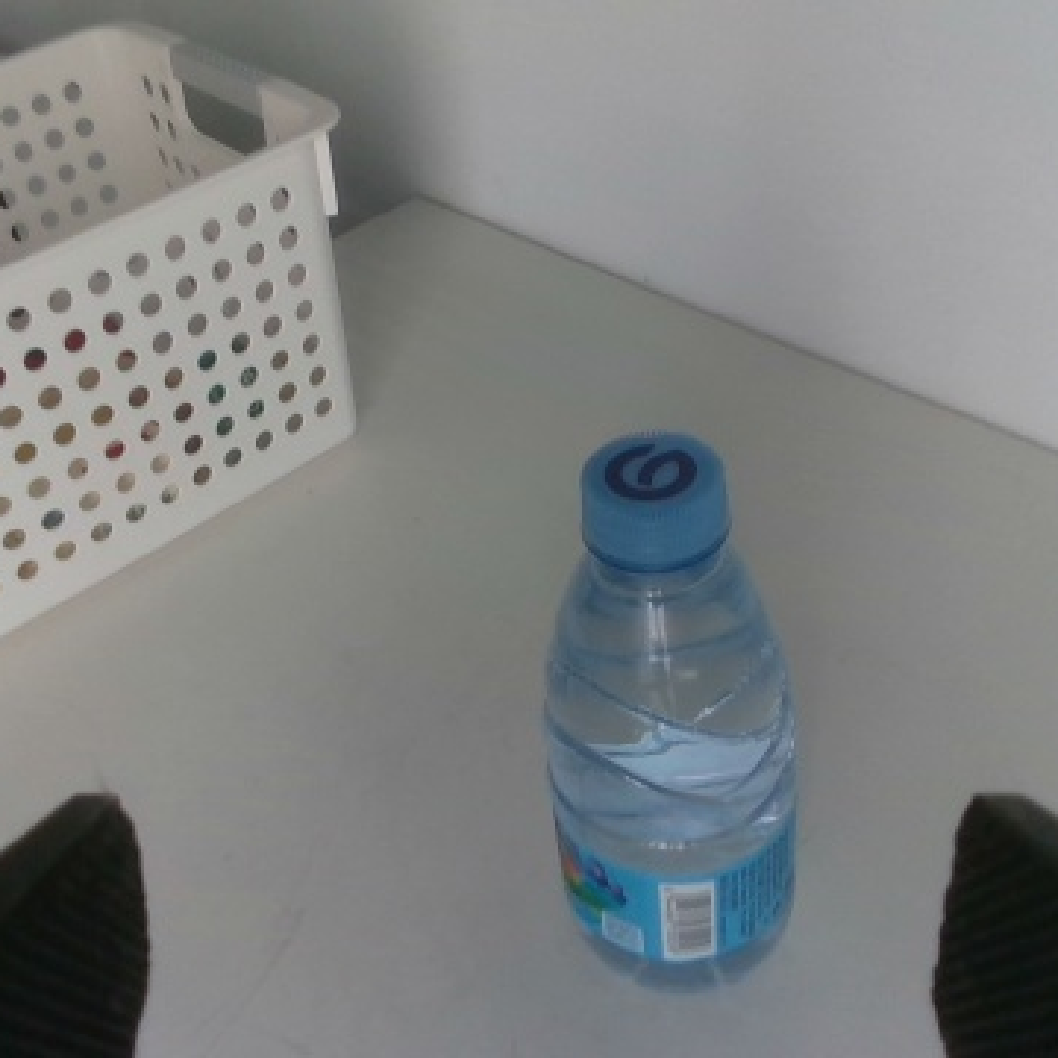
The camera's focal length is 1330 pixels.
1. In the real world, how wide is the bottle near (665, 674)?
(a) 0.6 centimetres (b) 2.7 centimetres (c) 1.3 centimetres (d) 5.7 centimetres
d
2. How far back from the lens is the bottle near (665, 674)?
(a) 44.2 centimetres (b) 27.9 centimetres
b
